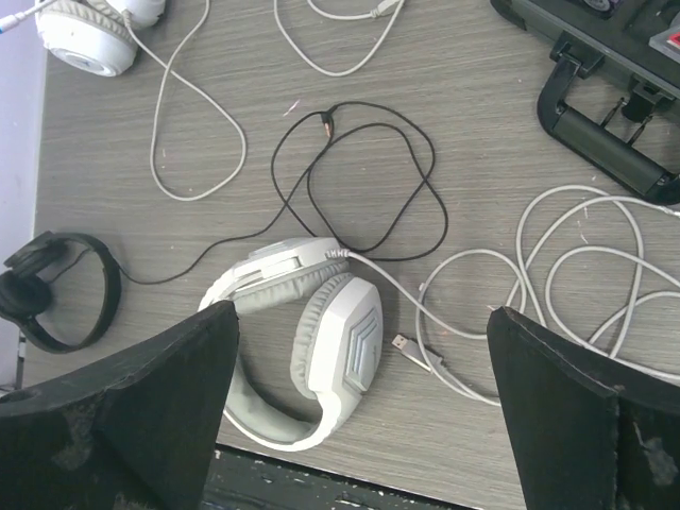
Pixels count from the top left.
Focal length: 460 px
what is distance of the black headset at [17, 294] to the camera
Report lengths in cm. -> Close to 58.7 centimeters.
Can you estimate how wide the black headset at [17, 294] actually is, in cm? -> 15.1 centimeters
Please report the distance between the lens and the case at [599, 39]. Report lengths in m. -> Approximately 0.333 meters.
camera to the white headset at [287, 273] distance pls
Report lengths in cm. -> 38.1 centimeters or so.
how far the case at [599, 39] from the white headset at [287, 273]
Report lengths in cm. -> ~29.6 centimeters
